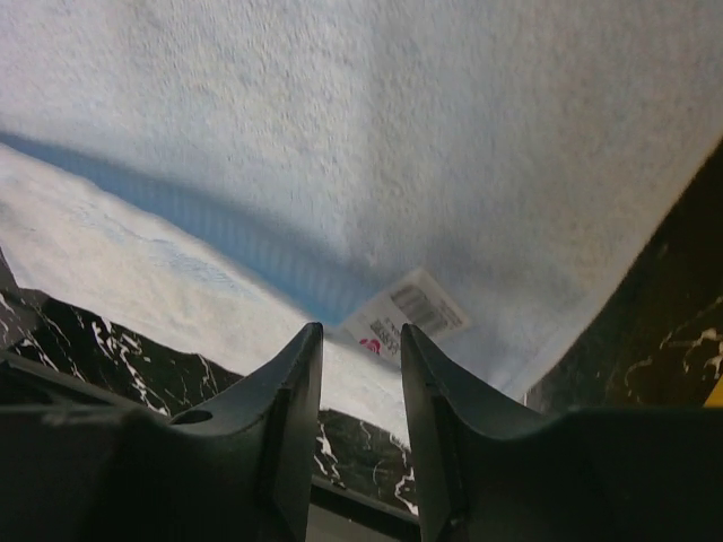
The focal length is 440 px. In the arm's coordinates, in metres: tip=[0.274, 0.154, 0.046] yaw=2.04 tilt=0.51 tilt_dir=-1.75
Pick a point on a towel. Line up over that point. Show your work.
Towel: pixel (395, 136)
Where the gripper would land: (398, 279)
Gap right in the image ≈ -0.002 m
Gap up in the image ≈ 0.057 m
Image right, in the arm's axes = (cos(yaw), sin(yaw)) = (cos(2.04), sin(2.04)) = (-0.452, 0.892)
Image up, in the arm's axes = (-sin(yaw), cos(yaw)) = (-0.892, -0.452)
Move = gap right · image right + gap up · image up = -0.002 · (-0.452, 0.892) + 0.057 · (-0.892, -0.452) = (-0.050, -0.028) m
New position = tip + move = (0.274, 0.154) + (-0.050, -0.028) = (0.224, 0.126) m
Distance to move = √((-0.050)² + (-0.028)²) = 0.057 m
Lined up already (within 0.02 m)? 0.057 ≥ 0.02, so no
